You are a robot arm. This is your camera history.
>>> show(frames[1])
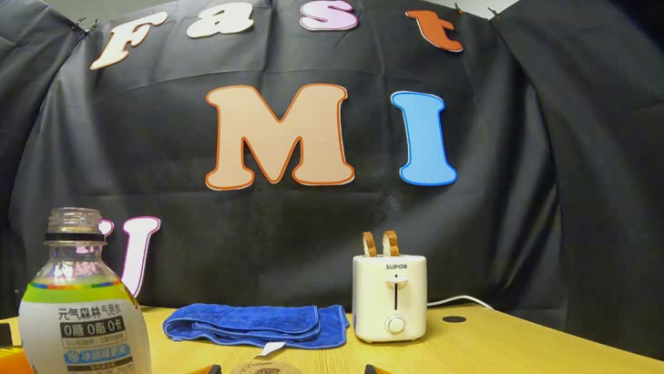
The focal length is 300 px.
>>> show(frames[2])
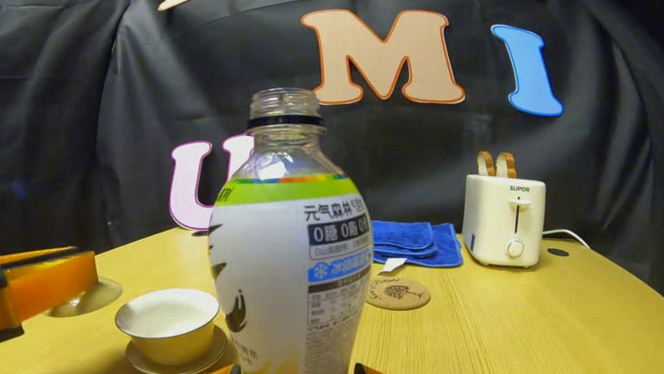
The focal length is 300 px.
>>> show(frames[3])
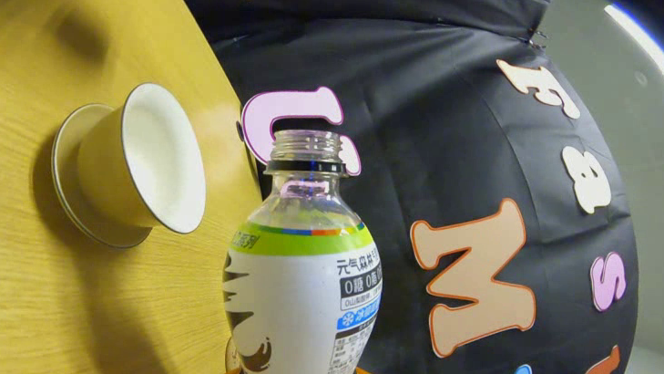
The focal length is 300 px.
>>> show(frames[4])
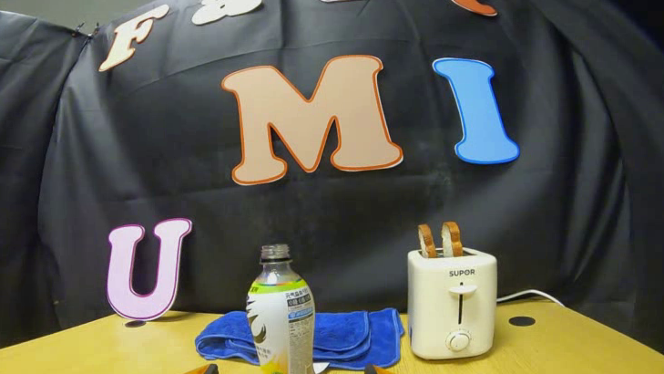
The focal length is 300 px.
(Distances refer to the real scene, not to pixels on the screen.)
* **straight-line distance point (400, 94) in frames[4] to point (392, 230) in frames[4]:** 34.1 centimetres
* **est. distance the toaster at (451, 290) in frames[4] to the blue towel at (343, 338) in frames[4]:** 19.8 centimetres
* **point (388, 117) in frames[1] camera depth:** 75.5 centimetres
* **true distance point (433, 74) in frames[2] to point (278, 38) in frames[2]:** 40.3 centimetres
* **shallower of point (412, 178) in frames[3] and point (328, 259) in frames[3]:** point (328, 259) in frames[3]
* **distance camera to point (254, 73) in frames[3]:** 64.0 centimetres
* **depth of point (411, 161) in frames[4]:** 59.9 centimetres
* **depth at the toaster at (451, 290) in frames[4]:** 32.7 centimetres
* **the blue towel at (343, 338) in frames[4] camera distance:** 40.0 centimetres
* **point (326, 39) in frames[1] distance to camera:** 81.2 centimetres
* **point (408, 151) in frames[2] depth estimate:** 68.0 centimetres
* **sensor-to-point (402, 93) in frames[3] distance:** 66.4 centimetres
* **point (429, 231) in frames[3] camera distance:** 64.7 centimetres
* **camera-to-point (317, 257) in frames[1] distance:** 67.9 centimetres
